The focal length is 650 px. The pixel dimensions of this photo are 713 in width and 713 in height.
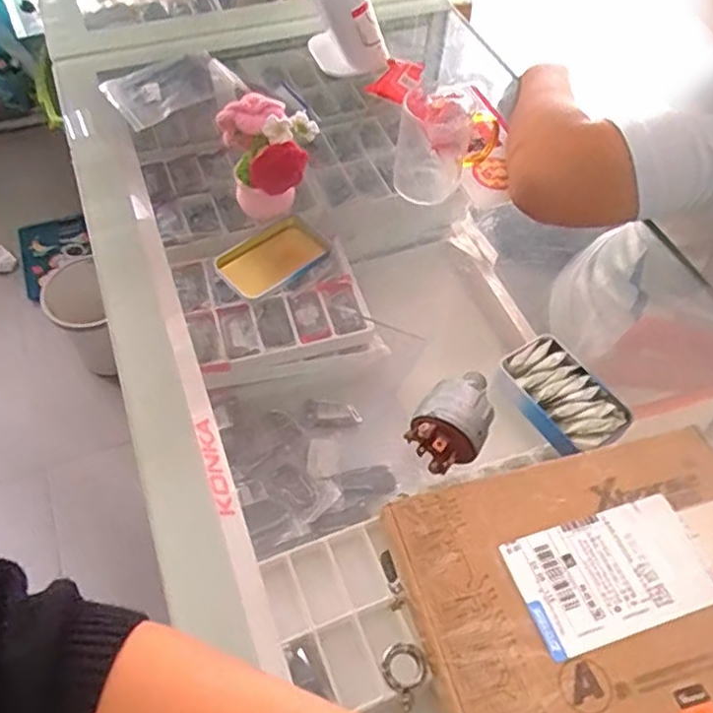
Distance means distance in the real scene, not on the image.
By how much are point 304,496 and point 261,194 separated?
356 mm

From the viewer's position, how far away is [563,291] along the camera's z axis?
1.018 meters

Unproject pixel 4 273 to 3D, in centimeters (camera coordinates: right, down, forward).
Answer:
(-93.4, -22.0, 168.2)

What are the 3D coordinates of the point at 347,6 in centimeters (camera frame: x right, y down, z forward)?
(-1.1, -41.3, 75.1)

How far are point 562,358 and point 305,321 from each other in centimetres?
35.5

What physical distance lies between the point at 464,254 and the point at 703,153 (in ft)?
1.374

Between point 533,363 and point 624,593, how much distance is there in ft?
0.615

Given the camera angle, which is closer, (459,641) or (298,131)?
(459,641)

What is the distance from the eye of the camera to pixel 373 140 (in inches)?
38.10

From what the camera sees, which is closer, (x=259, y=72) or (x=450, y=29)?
(x=450, y=29)

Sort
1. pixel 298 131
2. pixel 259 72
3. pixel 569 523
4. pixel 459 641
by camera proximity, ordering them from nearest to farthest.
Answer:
pixel 459 641
pixel 569 523
pixel 298 131
pixel 259 72

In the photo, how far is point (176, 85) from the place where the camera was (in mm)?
772

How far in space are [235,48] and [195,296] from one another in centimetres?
32.6

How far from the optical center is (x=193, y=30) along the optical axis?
0.816 m

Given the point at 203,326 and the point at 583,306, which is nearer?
the point at 203,326

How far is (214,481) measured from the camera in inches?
19.95

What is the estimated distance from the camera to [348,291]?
0.847 m

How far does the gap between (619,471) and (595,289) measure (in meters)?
0.515

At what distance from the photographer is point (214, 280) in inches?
33.02

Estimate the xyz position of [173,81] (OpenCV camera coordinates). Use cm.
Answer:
(-22.3, -33.6, 77.3)

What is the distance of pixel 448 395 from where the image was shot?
19.55 inches

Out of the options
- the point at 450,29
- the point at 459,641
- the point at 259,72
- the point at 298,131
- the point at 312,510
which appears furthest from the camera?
the point at 259,72

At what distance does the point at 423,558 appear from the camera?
1.427 feet
